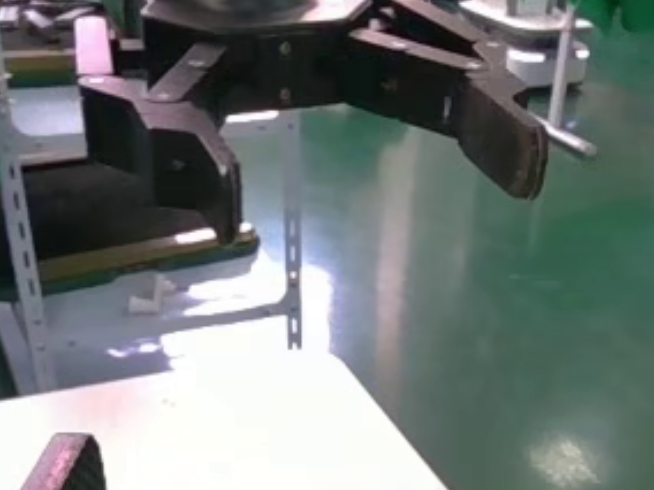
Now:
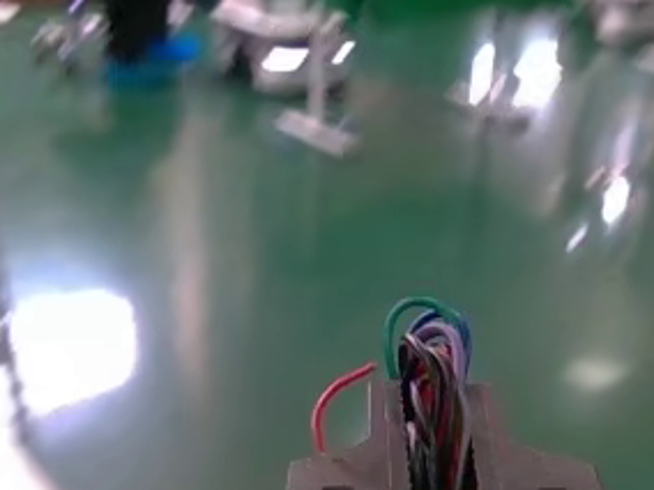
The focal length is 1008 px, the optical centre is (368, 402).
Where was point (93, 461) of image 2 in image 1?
hidden
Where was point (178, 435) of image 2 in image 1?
[414, 400]
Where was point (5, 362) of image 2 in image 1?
[289, 312]
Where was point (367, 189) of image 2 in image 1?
[597, 188]
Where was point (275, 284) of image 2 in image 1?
[506, 270]
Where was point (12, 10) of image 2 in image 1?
out of view
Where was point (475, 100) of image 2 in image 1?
out of view
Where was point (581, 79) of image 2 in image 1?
out of view
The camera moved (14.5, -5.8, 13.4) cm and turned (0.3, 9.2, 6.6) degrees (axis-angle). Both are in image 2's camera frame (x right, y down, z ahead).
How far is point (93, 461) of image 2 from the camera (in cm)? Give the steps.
Match in image 1: hidden, so can't triangulate
Depth by eye ≈ 212.9 cm
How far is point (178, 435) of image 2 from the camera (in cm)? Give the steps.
Match in image 1: (414, 400)
Lens distortion: small
With the camera's turn undone = (414, 400) rotated by (-0.3, -9.2, -6.6) degrees = (252, 409)
Disparity in x = 252 - 178 = 74 px
Pixels from centre = 252 - 368 = -116 px
Depth = (focal length · move right - pixels from centre · move ahead) / disparity = (1008 · 14.5 - (-116) · 13.4) / 74 = (14616 - (-1554.4)) / 74 = 16170.4 / 74 = 218.5 cm
